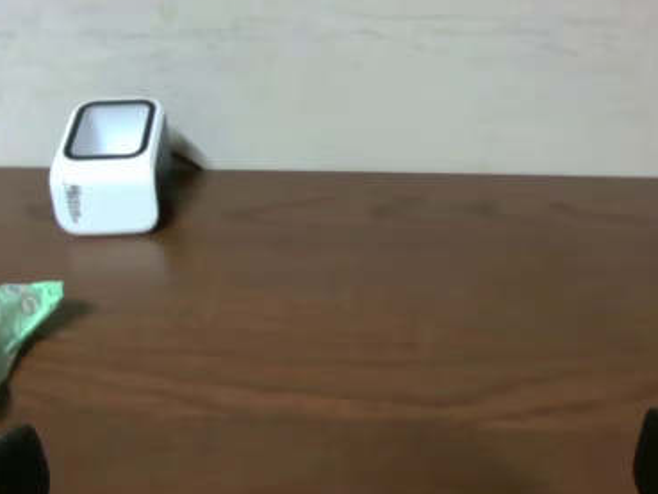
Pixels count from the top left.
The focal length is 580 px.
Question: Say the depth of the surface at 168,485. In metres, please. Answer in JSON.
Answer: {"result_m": 0.28}

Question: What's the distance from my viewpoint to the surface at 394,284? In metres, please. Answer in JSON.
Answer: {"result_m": 0.43}

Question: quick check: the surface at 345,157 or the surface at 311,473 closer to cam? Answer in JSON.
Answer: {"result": "surface at 311,473"}

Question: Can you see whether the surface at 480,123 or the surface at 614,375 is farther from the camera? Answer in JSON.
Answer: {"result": "surface at 480,123"}

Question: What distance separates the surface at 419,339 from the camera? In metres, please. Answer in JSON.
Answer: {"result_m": 0.37}

